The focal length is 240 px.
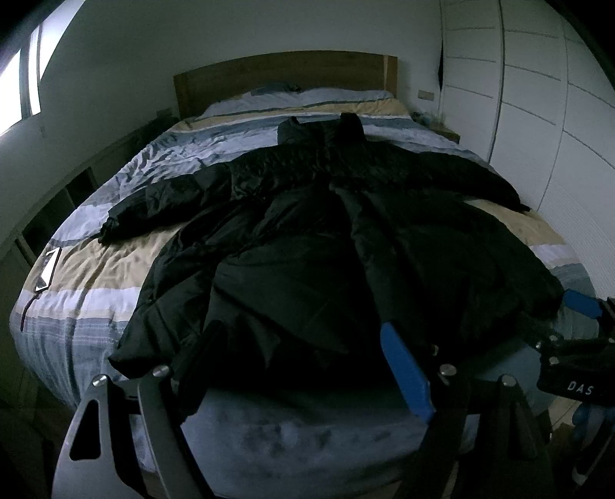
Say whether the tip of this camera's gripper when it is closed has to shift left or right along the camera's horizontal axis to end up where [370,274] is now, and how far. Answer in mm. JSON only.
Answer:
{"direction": "right", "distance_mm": 68}

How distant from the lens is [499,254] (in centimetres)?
28.3

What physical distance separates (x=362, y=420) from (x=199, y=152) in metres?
1.037

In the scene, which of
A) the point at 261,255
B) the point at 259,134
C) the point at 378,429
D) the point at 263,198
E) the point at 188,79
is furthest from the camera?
the point at 188,79

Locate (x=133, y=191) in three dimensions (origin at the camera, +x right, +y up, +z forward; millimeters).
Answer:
(-575, 226, 618)

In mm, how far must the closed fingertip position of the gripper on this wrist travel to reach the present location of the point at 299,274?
114

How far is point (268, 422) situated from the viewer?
0.191 m

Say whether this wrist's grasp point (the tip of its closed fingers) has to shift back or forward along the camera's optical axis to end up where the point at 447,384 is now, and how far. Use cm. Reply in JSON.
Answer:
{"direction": "back", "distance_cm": 6.6}

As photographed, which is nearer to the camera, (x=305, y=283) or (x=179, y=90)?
(x=305, y=283)

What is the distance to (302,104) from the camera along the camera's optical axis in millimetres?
1400

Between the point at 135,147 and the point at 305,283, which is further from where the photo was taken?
the point at 135,147

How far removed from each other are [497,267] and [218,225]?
425 mm

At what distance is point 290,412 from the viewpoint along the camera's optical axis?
0.655 ft

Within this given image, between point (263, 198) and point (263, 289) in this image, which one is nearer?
point (263, 289)

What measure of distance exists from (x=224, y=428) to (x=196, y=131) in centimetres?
154.5

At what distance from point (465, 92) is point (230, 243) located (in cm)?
216.7

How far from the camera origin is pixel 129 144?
142.4 cm

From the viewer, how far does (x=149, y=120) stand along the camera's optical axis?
1.566 metres

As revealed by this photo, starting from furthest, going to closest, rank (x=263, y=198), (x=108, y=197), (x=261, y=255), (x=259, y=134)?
(x=259, y=134)
(x=108, y=197)
(x=263, y=198)
(x=261, y=255)

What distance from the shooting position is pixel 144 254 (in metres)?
0.402

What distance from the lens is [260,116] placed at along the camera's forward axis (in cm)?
131.0

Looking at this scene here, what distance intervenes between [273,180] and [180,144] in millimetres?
946

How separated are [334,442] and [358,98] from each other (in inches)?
72.22

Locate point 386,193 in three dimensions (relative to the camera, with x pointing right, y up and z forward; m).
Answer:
(0.142, 0.113, 0.383)

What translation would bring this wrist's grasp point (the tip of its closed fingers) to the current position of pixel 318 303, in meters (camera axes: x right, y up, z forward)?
(0.012, -0.007, 0.086)

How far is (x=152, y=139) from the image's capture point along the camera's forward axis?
5.010 feet

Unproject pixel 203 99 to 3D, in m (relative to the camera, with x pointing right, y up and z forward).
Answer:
(-0.861, 1.354, 1.536)
